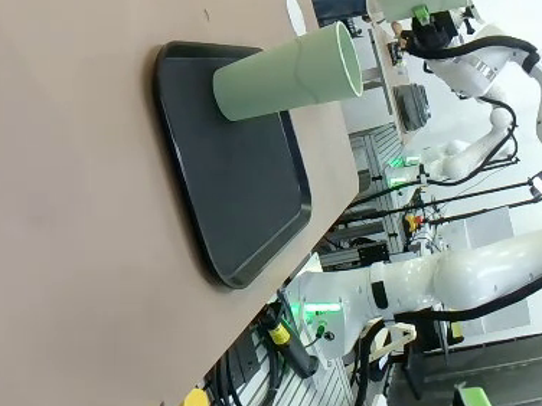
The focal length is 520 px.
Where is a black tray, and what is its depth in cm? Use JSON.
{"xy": [242, 176], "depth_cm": 61.9}
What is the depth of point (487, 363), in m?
3.959
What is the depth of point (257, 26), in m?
0.782
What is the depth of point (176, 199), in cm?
47.0
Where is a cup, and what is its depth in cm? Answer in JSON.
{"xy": [313, 71], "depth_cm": 52.0}
